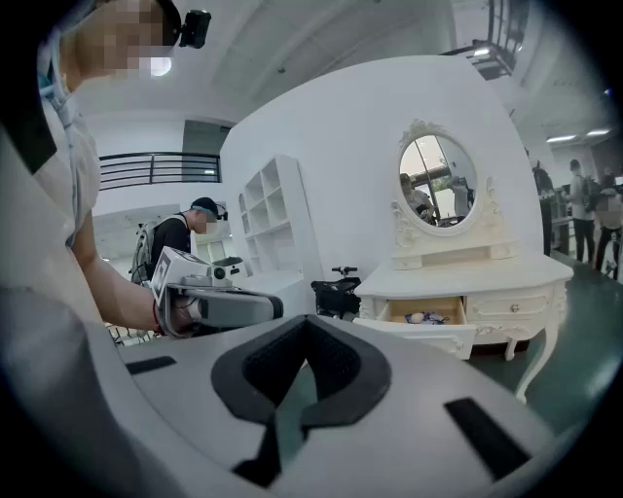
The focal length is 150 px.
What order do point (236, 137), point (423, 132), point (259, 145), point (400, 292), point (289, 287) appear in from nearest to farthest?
point (400, 292) < point (423, 132) < point (289, 287) < point (259, 145) < point (236, 137)

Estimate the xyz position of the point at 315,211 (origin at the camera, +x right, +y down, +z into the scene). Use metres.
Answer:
(0.048, -0.318, 1.309)

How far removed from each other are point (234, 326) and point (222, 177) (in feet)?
12.325

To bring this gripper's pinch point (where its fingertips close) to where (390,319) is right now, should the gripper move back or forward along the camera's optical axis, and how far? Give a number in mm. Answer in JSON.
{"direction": "forward", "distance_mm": 466}

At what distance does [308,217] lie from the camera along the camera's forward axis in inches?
52.78

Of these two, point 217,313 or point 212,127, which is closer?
point 217,313

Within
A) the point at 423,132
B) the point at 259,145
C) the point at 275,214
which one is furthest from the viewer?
the point at 259,145

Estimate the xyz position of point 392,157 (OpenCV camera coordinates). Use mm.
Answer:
(511, -558, 764)

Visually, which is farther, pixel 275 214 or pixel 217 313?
pixel 275 214

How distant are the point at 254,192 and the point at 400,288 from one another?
1.702 m

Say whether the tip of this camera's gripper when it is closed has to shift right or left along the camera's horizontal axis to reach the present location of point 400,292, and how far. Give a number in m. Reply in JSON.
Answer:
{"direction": "right", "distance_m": 0.377}

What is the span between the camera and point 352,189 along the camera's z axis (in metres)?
1.038

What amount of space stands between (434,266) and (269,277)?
1.384 metres

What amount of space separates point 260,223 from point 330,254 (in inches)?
36.44

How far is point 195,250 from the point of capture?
8.015 ft

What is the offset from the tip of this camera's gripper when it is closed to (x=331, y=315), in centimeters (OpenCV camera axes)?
(14.2, 39.2, 78.6)

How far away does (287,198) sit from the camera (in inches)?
47.67

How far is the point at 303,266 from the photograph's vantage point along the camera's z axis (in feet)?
3.976

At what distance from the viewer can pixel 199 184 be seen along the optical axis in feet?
8.394

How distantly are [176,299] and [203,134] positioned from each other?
486.0 centimetres

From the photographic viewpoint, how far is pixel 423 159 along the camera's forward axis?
68.2 centimetres

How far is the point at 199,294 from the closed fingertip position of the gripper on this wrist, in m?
0.114

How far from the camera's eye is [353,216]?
107.0 centimetres

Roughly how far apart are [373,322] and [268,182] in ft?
4.675

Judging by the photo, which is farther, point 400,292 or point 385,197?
point 385,197

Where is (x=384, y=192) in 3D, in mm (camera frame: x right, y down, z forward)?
(491, -361, 881)

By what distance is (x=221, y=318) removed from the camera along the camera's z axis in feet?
0.393
